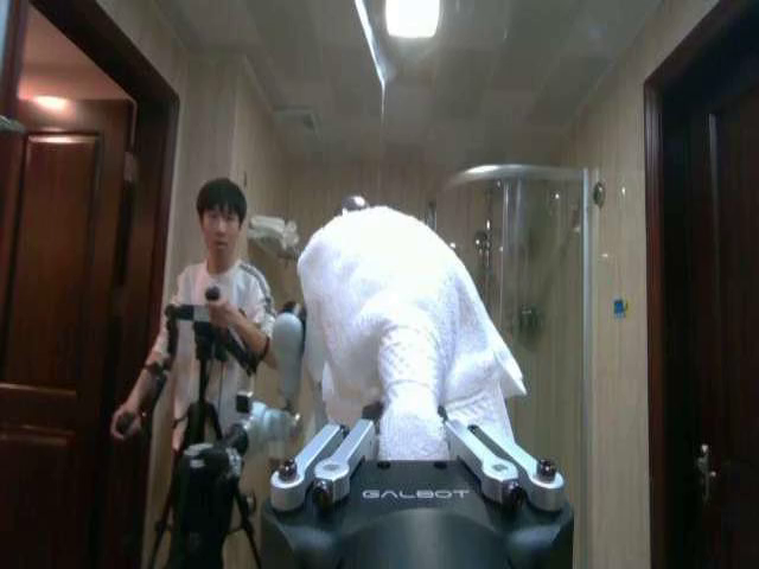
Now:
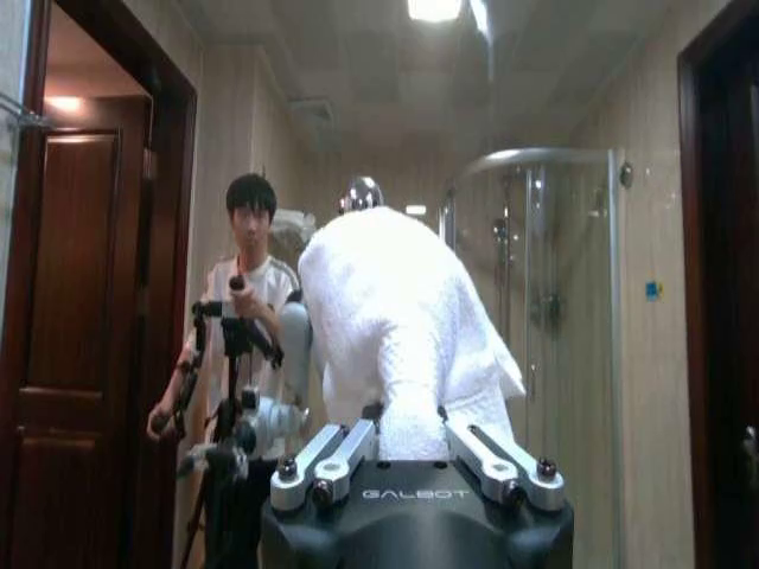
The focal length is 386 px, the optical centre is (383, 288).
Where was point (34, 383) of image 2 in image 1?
[9, 380]
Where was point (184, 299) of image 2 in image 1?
[161, 301]
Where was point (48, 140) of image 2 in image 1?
[30, 140]
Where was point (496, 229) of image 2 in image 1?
[478, 241]
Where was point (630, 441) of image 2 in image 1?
[597, 455]
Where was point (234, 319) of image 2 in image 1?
[207, 323]
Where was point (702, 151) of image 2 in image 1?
[664, 174]
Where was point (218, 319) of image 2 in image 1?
[189, 322]
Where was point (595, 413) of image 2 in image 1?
[568, 426]
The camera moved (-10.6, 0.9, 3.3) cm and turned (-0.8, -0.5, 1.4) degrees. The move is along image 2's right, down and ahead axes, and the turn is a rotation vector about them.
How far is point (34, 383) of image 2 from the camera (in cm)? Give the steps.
Same point in image 1: (9, 380)
Lens distortion: small, but non-square pixels can throw off triangulation
Depth ≈ 172.8 cm
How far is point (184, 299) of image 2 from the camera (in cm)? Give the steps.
Same point in image 1: (161, 301)
Lens distortion: small
With the camera's turn undone = (161, 301) rotated by (0.8, 0.5, -1.4) degrees = (166, 301)
Parallax in x = 166 − 184 = -18 px
Pixels from centre = 166 − 383 = -217 px
Depth = (focal length × move right − pixels from centre × move ahead) ÷ parallax = (386 × (-10.6) − (-217) × 3.3) ÷ (-18) = (-4091.6 − (-716.1)) ÷ (-18) = -3375.5 ÷ (-18) = 187.5 cm
